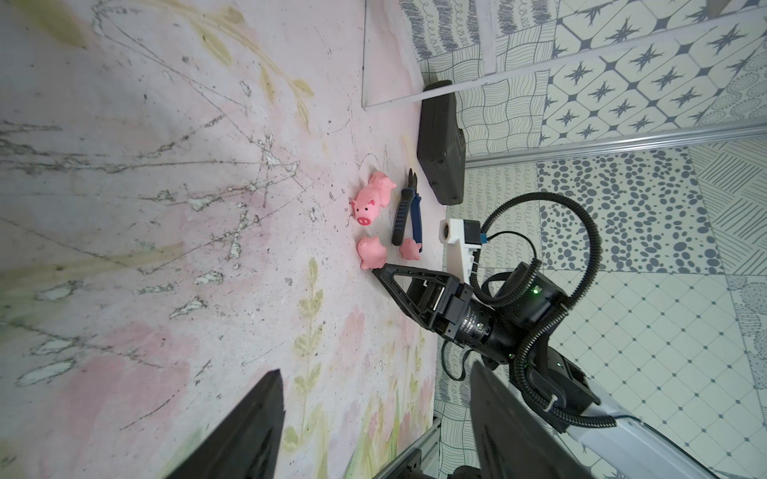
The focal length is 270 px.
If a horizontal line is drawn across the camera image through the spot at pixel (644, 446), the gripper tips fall above it.
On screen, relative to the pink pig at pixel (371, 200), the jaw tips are lower.
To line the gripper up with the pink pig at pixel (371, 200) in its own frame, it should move 7 millimeters to the left and 22 millimeters down.
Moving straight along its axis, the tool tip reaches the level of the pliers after 386 millimeters.
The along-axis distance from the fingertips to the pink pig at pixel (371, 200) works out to 235 millimeters.
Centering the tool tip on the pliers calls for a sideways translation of 59 millimeters to the right.
